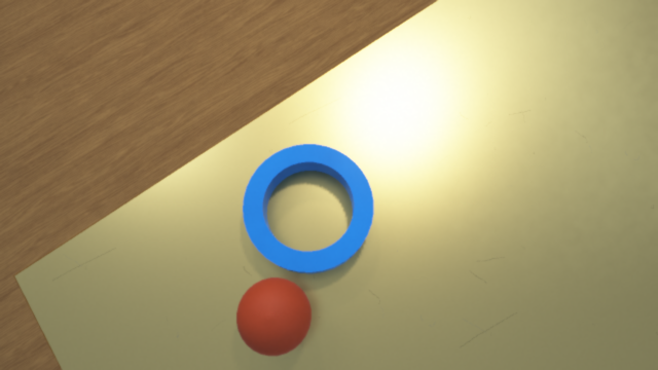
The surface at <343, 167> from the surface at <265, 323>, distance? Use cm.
14

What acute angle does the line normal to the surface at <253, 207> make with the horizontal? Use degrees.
90

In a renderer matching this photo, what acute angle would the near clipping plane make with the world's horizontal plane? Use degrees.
15

